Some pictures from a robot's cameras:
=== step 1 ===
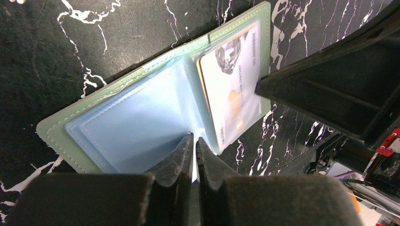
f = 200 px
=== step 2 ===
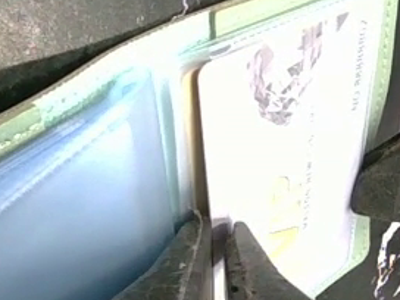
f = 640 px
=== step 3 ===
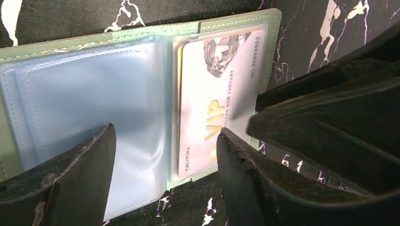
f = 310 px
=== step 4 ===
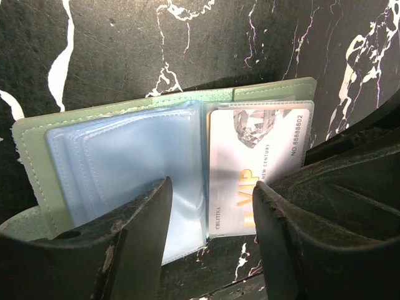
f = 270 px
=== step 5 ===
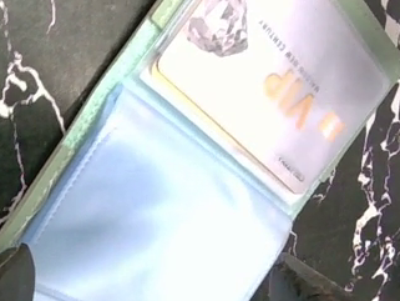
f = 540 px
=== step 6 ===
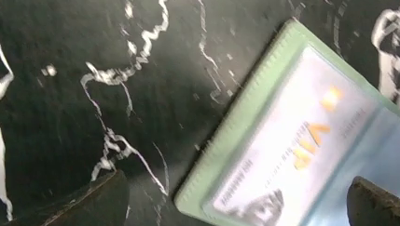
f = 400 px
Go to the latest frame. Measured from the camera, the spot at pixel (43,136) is 167 millimetres away.
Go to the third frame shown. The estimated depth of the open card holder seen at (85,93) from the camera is 132 millimetres.
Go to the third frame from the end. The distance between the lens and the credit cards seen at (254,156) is 151 millimetres.
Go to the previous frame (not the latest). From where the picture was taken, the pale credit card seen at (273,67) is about 188 millimetres away.
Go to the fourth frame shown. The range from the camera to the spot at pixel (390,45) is 212 millimetres.
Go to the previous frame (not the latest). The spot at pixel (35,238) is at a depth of 154 millimetres.
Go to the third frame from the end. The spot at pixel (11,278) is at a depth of 39 millimetres.
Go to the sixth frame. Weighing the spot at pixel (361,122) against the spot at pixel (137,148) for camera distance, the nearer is the spot at pixel (137,148).
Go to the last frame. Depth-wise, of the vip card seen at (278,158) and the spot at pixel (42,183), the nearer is the spot at pixel (42,183).
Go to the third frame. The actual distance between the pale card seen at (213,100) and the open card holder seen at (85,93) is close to 75 millimetres.
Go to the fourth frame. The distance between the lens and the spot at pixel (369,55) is 204 millimetres.
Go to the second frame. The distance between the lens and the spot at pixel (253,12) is 136 millimetres.
